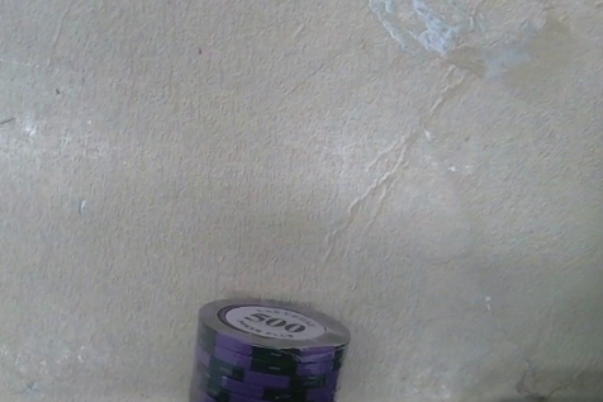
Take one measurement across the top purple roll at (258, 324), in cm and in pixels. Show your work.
Actual size: about 3.8 cm
Opposite edges: (199, 319), (348, 334)
Apparent size = sqrt((348 - 199)^2 + (334 - 319)^2) = 150 px
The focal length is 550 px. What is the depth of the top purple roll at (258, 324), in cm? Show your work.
Distance from the camera = focal length * actual size / apparent size = 550 * 3.8 / 150 = 13.9 cm
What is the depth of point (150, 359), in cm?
16.5
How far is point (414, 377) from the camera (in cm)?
17.1
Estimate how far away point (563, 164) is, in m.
0.156
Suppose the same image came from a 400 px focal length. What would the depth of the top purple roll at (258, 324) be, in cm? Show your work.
Distance from the camera = focal length * actual size / apparent size = 400 * 3.8 / 150 = 10.1 cm
